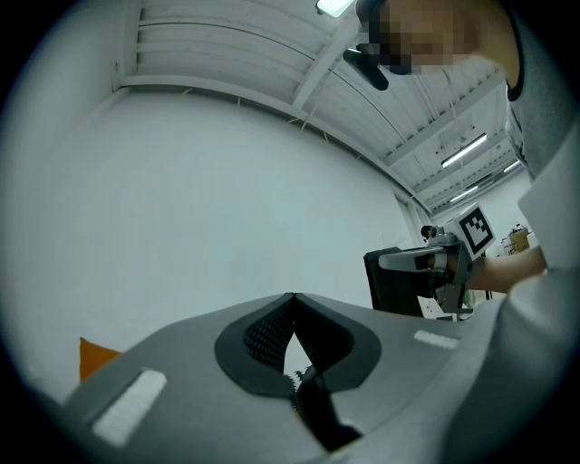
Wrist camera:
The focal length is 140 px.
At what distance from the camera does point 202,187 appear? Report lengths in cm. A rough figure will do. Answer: 61 cm
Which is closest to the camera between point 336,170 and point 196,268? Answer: point 196,268
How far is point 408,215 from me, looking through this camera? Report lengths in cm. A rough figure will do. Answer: 279 cm
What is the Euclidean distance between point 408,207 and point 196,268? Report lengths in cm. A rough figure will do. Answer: 436 cm
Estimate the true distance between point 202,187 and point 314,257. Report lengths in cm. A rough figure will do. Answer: 72 cm
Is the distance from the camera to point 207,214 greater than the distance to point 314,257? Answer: nope
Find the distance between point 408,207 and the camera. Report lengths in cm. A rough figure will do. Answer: 297 cm
